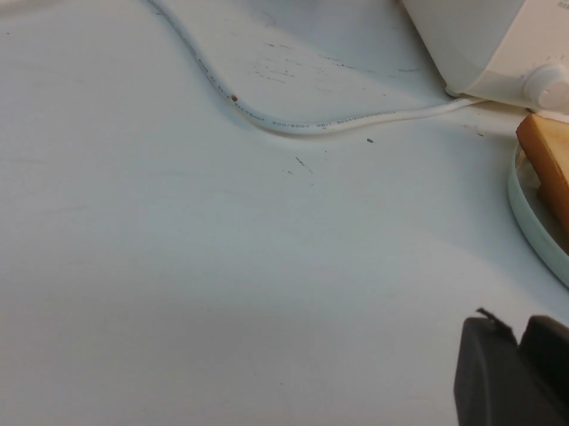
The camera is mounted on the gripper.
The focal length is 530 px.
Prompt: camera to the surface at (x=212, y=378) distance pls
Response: Approximately 19.6 centimeters.

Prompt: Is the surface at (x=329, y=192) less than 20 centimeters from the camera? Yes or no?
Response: No.

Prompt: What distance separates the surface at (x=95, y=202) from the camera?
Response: Approximately 23.0 centimeters.

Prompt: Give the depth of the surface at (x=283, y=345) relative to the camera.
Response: Approximately 21.7 centimeters.

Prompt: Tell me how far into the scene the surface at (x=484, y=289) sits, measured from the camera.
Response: Approximately 28.3 centimeters.

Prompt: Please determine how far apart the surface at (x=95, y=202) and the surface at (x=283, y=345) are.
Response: Approximately 9.9 centimeters.

